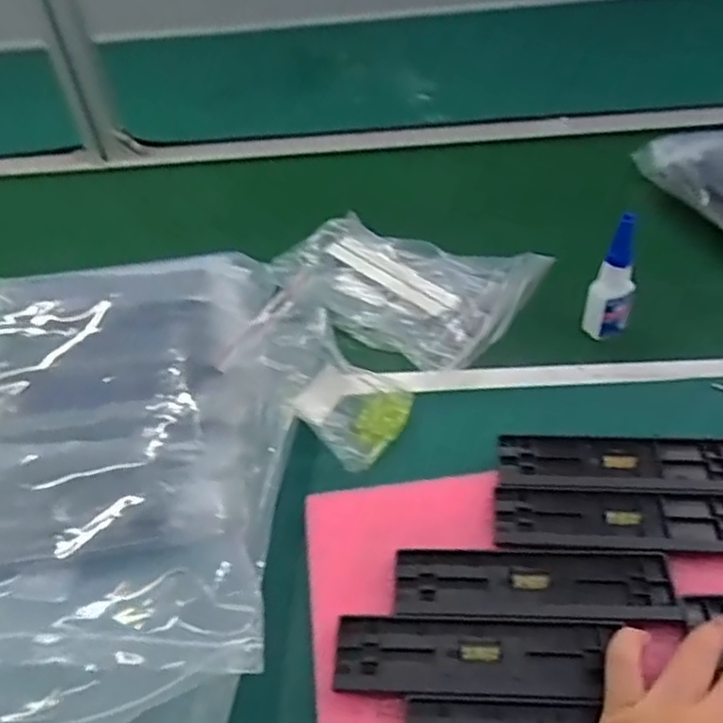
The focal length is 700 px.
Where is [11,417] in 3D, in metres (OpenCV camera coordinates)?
(-0.255, 0.041, 0.507)

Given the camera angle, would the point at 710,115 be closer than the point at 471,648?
No

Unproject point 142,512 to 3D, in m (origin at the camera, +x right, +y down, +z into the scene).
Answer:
(-0.144, 0.099, 0.457)

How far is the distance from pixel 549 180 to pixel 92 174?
56.4 cm

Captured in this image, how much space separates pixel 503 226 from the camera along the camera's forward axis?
0.867 metres

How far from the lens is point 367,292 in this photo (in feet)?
2.127

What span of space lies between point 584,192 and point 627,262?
311mm

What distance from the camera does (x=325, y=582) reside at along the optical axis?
433mm

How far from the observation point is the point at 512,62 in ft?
2.481

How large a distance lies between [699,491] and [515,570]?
0.133 m

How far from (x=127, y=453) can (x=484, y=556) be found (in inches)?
9.98

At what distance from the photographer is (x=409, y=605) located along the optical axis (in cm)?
40.2

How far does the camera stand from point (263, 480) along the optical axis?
47.6 cm

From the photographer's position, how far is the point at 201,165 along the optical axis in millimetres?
865

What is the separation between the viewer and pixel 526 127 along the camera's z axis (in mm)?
842

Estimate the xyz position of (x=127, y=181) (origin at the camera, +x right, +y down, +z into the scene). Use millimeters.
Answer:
(-297, -228, 883)

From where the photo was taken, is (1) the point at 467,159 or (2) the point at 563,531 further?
(1) the point at 467,159

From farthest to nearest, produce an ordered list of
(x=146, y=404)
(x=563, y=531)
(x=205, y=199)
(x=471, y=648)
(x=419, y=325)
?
1. (x=205, y=199)
2. (x=419, y=325)
3. (x=146, y=404)
4. (x=563, y=531)
5. (x=471, y=648)

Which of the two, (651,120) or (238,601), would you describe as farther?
(651,120)

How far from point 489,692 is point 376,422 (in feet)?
0.680

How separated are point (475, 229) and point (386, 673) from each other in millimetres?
626

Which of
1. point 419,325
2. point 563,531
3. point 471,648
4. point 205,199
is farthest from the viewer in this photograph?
point 205,199

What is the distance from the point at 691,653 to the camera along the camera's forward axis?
340 mm
